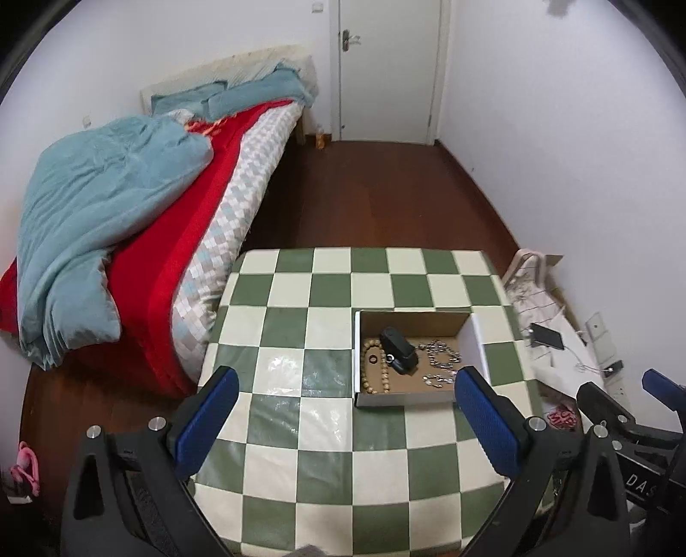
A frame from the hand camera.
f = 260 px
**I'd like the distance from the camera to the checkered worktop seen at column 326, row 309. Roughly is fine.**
45 centimetres, roughly.

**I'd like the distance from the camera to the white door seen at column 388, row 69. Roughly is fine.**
150 centimetres, roughly.

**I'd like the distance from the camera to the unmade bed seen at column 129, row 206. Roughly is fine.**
47 centimetres, roughly.

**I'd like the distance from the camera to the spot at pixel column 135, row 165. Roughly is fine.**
55 centimetres, roughly.

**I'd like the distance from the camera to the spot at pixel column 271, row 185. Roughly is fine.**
154 centimetres, roughly.

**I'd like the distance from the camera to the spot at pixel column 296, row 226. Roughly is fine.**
128 centimetres, roughly.

